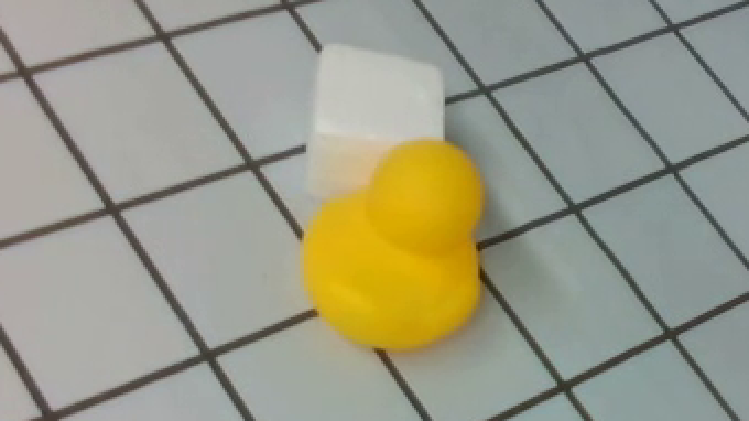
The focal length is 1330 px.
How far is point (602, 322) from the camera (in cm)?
37.3
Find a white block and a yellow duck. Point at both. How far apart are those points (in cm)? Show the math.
White block: at (380, 102), depth ≈ 35.4 cm
Yellow duck: at (388, 250), depth ≈ 33.4 cm
Gap across the image ≈ 4.1 cm
Depth gap = 35.4 − 33.4 = 2.0 cm
Straight-line distance = √(gap across the image² + depth gap²) = √(4.1² + 2.0²) = 4.6 cm
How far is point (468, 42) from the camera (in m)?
0.41
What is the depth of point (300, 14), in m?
0.40
